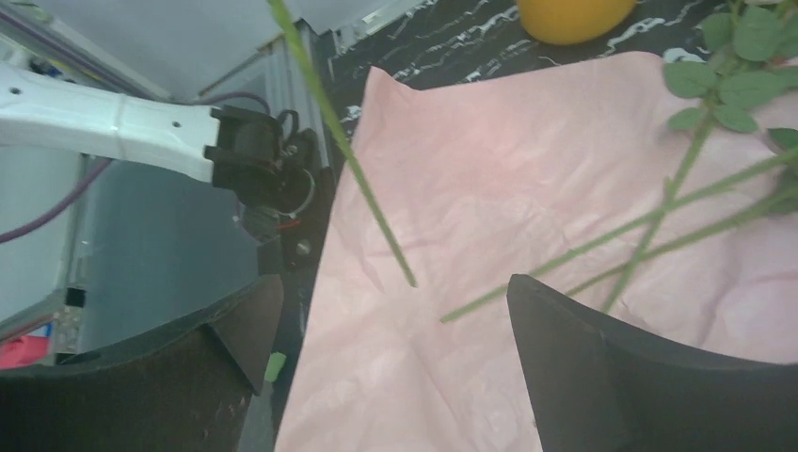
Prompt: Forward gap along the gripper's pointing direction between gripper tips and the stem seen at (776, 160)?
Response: approximately 0.148 m

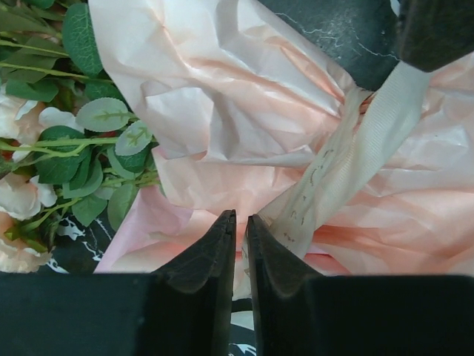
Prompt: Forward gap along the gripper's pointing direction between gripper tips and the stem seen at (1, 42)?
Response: approximately 0.118 m

